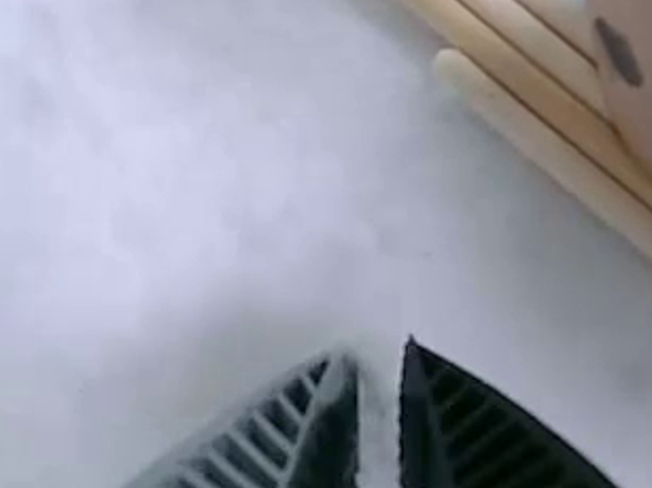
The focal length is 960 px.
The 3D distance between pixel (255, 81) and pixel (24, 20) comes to 0.041 m.
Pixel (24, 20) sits 0.161 m from the camera.
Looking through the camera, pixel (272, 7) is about 0.153 m away.
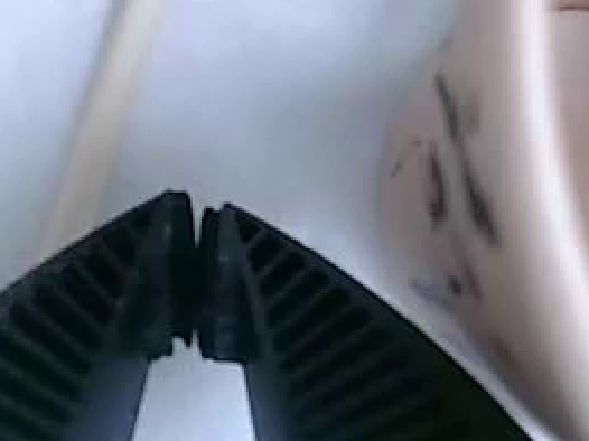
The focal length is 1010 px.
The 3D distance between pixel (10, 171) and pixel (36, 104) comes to 0.010 m.
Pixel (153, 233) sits 0.124 m from the camera.
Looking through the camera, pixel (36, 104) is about 0.136 m away.
